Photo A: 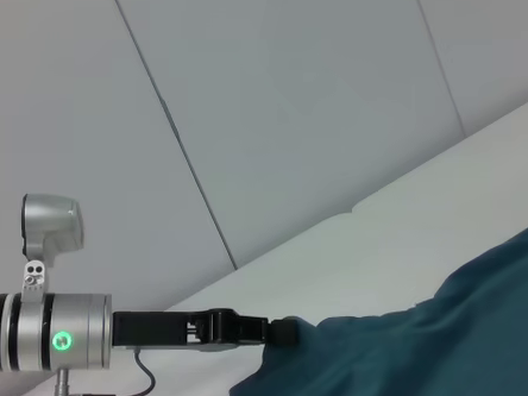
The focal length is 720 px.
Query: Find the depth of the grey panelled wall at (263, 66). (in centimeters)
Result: 89.1
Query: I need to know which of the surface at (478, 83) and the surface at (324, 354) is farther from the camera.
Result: surface at (478, 83)
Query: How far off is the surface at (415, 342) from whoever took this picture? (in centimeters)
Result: 53.3
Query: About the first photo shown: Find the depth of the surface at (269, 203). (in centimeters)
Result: 92.3
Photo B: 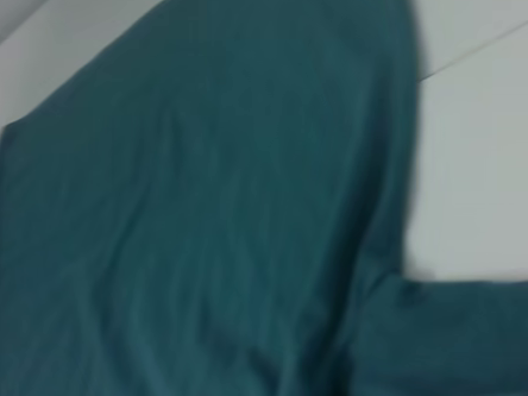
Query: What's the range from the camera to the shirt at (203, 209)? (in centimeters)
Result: 47.7
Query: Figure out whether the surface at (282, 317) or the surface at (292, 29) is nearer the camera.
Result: surface at (282, 317)
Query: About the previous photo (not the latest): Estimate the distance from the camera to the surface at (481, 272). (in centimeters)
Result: 62.6
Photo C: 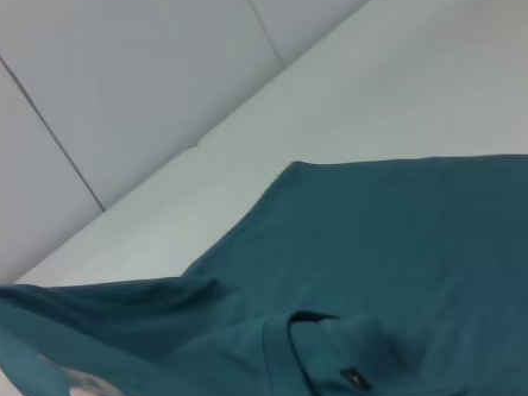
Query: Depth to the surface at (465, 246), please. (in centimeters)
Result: 52.2
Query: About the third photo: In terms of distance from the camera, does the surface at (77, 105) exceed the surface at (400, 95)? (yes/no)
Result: yes
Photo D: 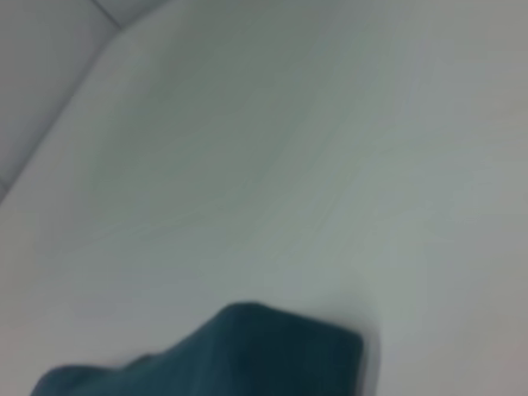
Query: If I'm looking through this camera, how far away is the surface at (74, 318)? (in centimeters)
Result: 61.5
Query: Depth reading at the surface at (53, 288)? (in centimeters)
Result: 68.9
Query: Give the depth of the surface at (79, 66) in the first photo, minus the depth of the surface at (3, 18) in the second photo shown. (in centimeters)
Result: -31.6
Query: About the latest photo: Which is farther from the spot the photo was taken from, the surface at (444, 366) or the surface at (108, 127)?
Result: surface at (108, 127)
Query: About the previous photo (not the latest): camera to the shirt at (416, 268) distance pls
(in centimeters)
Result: 52.8
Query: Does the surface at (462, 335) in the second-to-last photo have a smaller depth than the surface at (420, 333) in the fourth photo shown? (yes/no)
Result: no
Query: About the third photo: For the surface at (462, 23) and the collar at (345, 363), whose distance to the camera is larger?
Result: surface at (462, 23)
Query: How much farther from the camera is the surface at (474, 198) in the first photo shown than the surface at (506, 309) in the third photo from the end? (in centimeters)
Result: 51.1
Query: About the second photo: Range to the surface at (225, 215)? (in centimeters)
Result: 45.5
